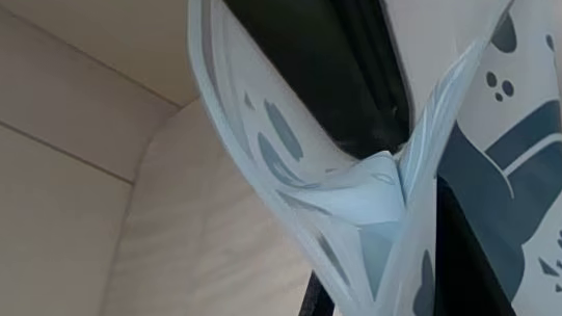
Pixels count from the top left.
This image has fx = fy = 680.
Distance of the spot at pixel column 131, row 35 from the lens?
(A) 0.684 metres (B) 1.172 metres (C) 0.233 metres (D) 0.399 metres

D

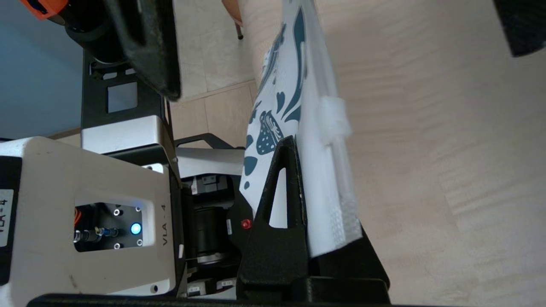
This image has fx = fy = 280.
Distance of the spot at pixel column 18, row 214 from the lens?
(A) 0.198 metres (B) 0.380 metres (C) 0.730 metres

A

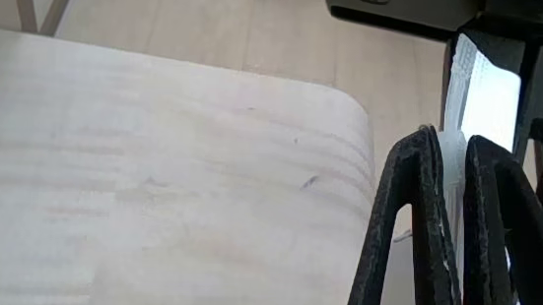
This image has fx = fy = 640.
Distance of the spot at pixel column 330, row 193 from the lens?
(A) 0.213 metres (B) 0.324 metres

B

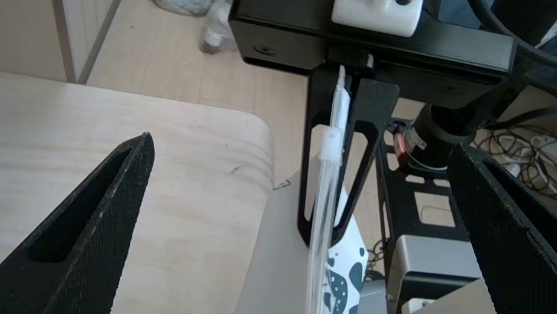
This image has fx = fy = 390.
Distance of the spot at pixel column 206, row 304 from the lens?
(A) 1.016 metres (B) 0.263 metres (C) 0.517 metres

B

